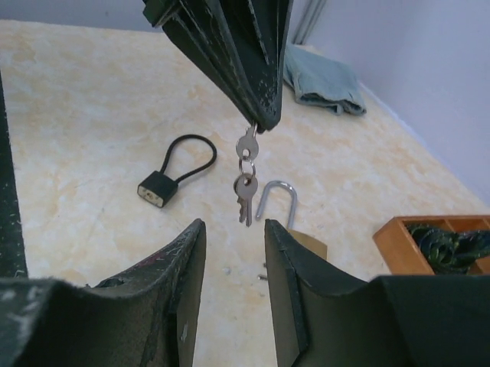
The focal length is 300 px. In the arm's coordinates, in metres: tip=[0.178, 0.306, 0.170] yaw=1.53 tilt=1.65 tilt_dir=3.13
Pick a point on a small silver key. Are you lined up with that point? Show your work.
Small silver key: pixel (247, 145)
Where the gripper would land, going straight down: (182, 333)
Offset right in the image ≈ 0.000 m
Offset up in the image ≈ 0.046 m
Image right, in the arm's axes = (cos(yaw), sin(yaw)) = (cos(1.53), sin(1.53)) = (0.041, 0.999)
Image up, in the arm's axes = (-sin(yaw), cos(yaw)) = (-0.999, 0.041)
Move = offset right × image right + offset up × image up = 0.000 × (0.041, 0.999) + 0.046 × (-0.999, 0.041) = (-0.046, 0.002) m
New position = tip + move = (0.178, 0.306) + (-0.046, 0.002) = (0.132, 0.308) m
Distance to move = √((-0.046)² + 0.002²) = 0.046 m
Lined up (within 0.02 m)? 0.046 ≥ 0.02, so no
